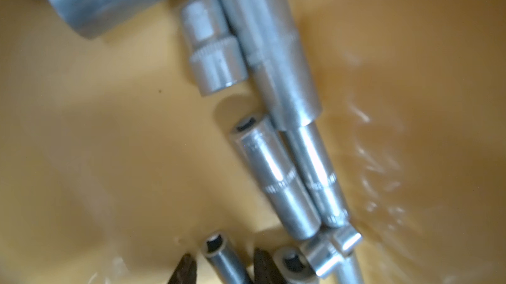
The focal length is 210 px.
d(the socket seen at (275, 180), the thin silver metal socket seen at (225, 267)) ... 0.040 m
the socket seen at (275, 180) width ... 0.015 m
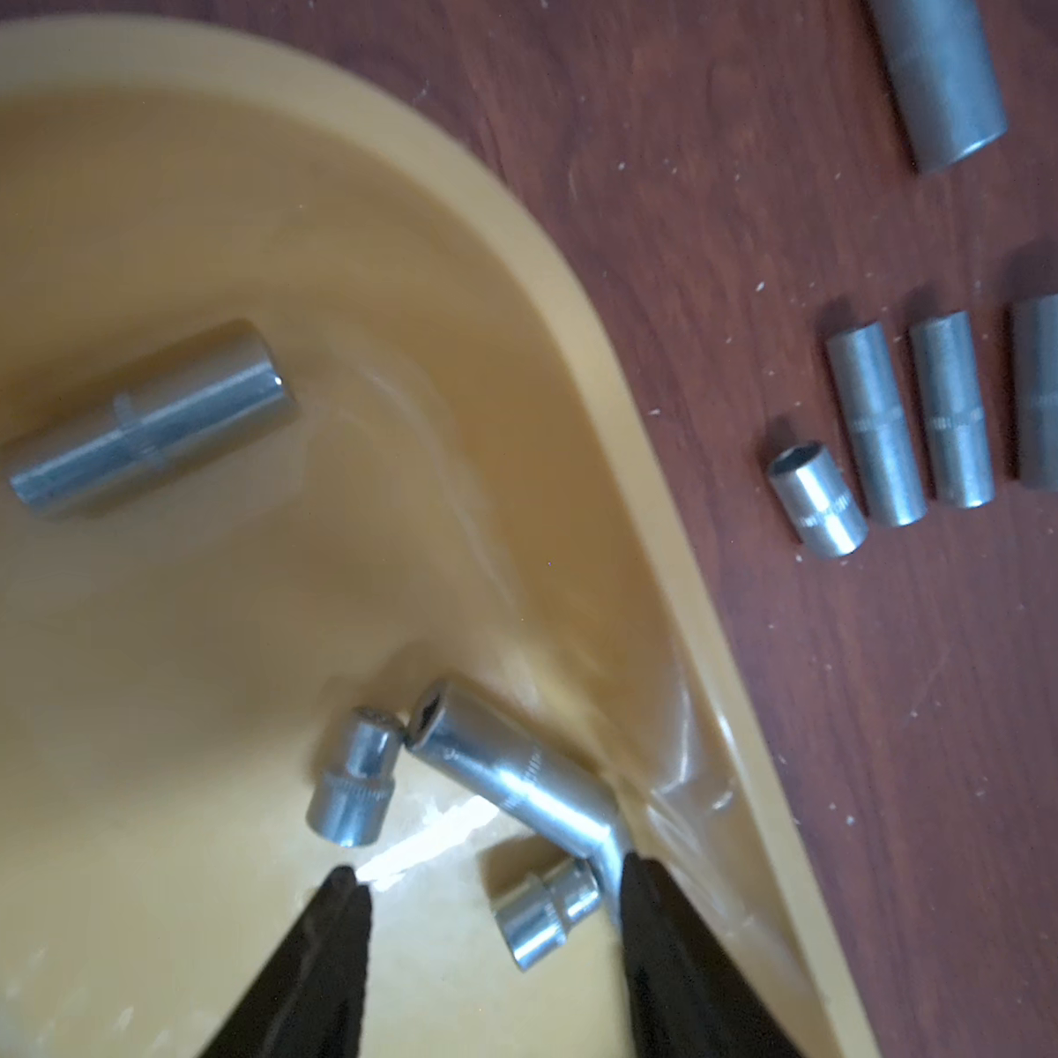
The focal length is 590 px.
d(the long socket seen at (511, 778), the short socket seen at (547, 910)) ... 0.032 m
